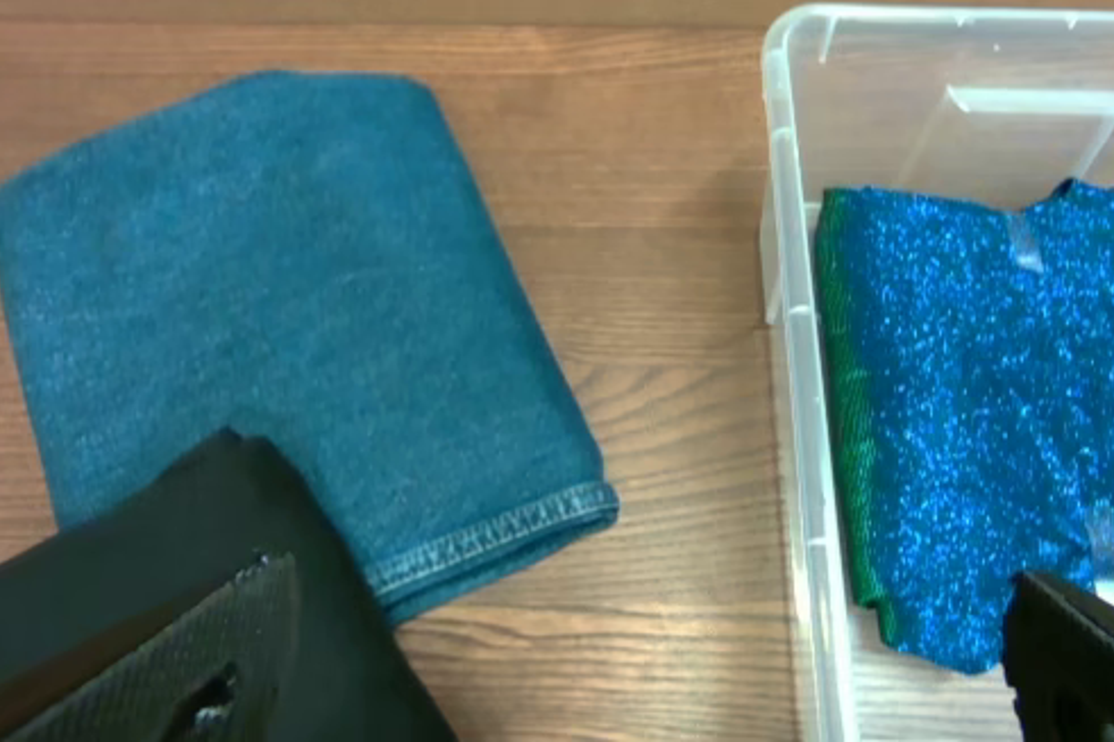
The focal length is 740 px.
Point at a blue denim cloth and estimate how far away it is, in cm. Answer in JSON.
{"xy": [259, 284], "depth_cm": 35.1}
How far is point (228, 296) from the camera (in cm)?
35.0
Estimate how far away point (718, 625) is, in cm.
33.9
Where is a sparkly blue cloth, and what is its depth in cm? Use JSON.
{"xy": [1049, 445], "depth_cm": 33.9}
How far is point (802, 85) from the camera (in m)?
0.344
